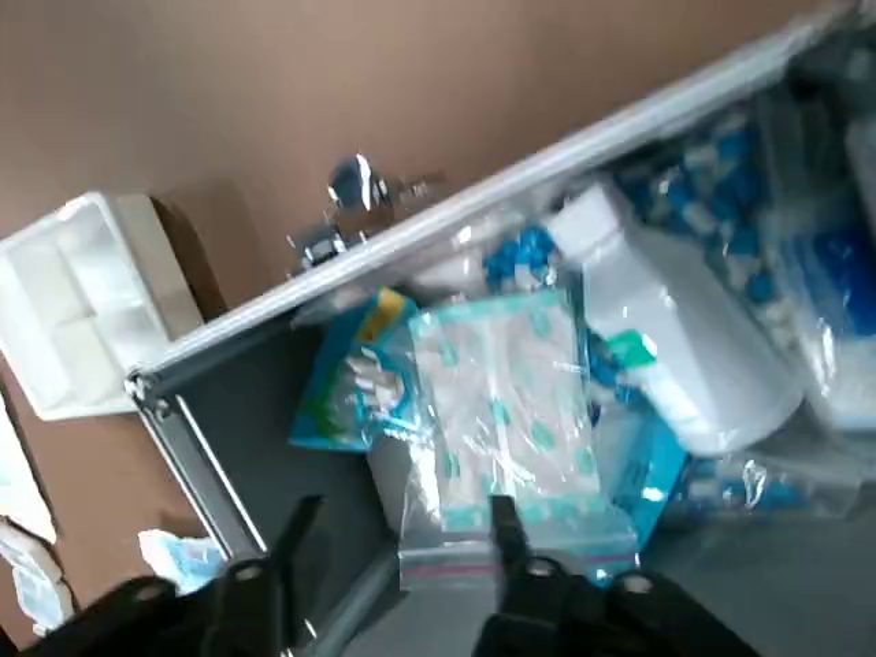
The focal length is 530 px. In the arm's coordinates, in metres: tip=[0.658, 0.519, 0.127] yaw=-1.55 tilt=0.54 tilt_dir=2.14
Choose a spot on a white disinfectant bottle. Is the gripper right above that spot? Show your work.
White disinfectant bottle: pixel (686, 341)
Where the gripper would land: (499, 405)
Offset right in the image ≈ 0.064 m
Offset up in the image ≈ 0.040 m
Image right, in the arm's axes = (cos(yaw), sin(yaw)) = (cos(-1.55), sin(-1.55)) = (0.021, -1.000)
Image up, in the arm's axes = (-sin(yaw), cos(yaw)) = (1.000, 0.021)
Move = offset right × image right + offset up × image up = 0.064 × (0.021, -1.000) + 0.040 × (1.000, 0.021) = (0.041, -0.063) m
Goal = tip + move = (0.658, 0.519) + (0.041, -0.063) = (0.699, 0.456) m
Distance to move = √(0.041² + (-0.063)²) = 0.075 m
Lined up (within 0.02 m)? 0.075 ≥ 0.02, so no
